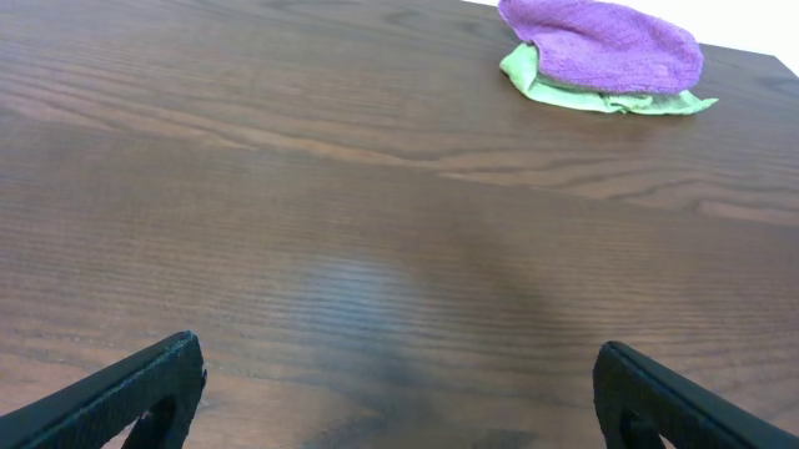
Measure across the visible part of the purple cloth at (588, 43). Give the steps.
Actual span ≈ 18.8 cm
Endpoints: (514, 30), (702, 65)
Span in the image = √((702 − 514)² + (65 − 30)²) = 191 px
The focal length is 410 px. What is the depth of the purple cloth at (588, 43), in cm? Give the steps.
Depth = focal length × actual span / span in the image = 410 × 18.8 / 191 = 40.4 cm
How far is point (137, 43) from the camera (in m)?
0.373
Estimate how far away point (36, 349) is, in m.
0.198
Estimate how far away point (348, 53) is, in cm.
41.2
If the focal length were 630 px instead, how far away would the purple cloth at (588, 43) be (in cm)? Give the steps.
Depth = focal length × actual span / span in the image = 630 × 18.8 / 191 = 62.0 cm
